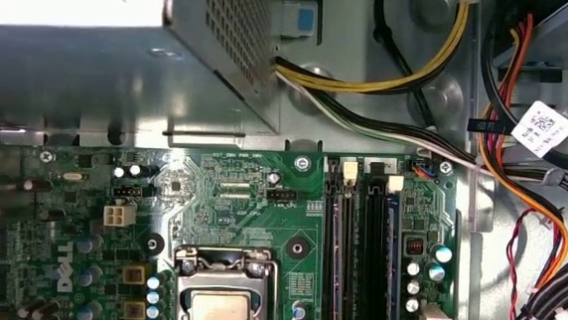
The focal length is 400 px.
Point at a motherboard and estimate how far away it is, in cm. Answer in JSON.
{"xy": [162, 270], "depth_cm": 20.1}
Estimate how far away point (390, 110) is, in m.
0.21
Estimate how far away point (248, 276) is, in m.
0.20
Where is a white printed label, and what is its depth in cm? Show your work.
Location: (543, 128)
Opposite edges: (524, 115), (559, 143)
Apparent span = sqrt((559 - 524)^2 + (143 - 115)^2) = 45 px
Actual span: about 1.4 cm
Distance from the camera = focal length * actual span / apparent span = 400 * 1.4 / 45 = 12.4 cm
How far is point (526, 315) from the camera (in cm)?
14.7
